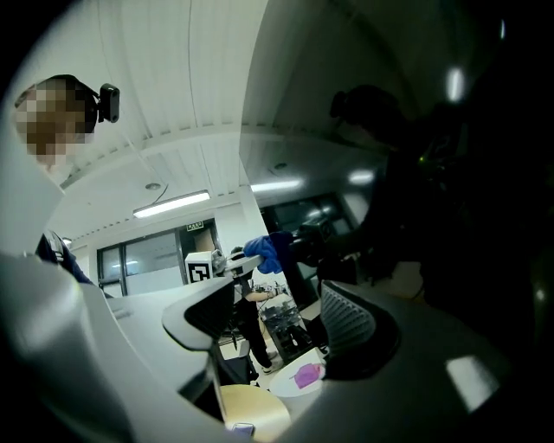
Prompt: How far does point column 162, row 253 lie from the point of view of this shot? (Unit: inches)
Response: 93.1 inches

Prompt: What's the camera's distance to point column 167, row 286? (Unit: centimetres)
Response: 211.1 centimetres

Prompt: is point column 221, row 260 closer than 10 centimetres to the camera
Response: no

